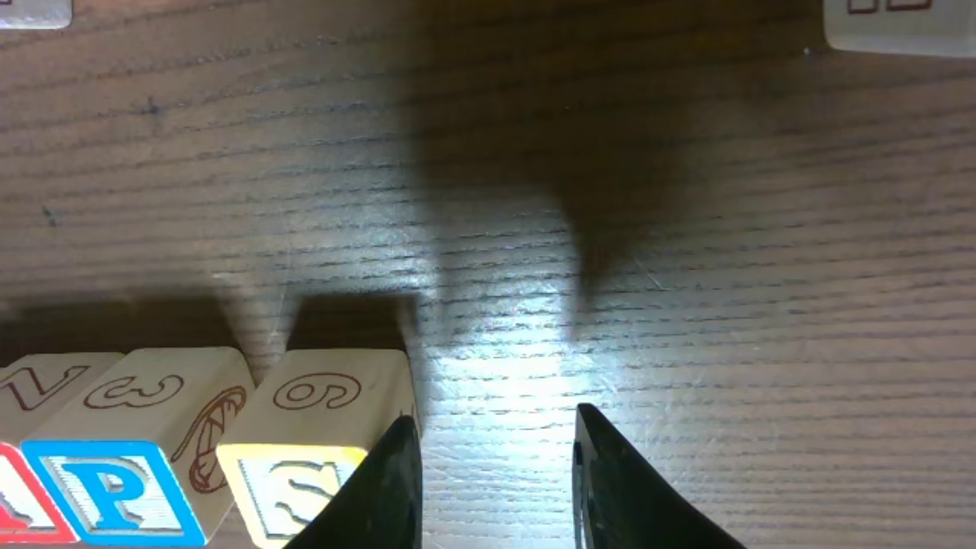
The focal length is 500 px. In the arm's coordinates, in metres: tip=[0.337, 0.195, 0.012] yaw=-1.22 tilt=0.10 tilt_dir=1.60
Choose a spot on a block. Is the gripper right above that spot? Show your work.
Block: pixel (333, 395)
Spot straight below the gripper: (492, 385)
Offset right in the image ≈ -0.030 m
Offset up in the image ≈ 0.007 m (measured in the arm's xy plane; from this camera angle, the point appears below the landing spot)
Image right, in the arm's axes = (cos(yaw), sin(yaw)) = (cos(-1.22), sin(-1.22)) = (0.344, -0.939)
Image up, in the arm's axes = (-sin(yaw), cos(yaw)) = (0.939, 0.344)
Move = offset right × image right + offset up × image up = -0.030 × (0.344, -0.939) + 0.007 × (0.939, 0.344) = (-0.004, 0.031) m
Target = tip + move = (0.337, 0.195) + (-0.004, 0.031) = (0.333, 0.226) m
Distance to move = √((-0.004)² + 0.031²) = 0.031 m
Lined up (within 0.02 m)? 0.031 ≥ 0.02, so no
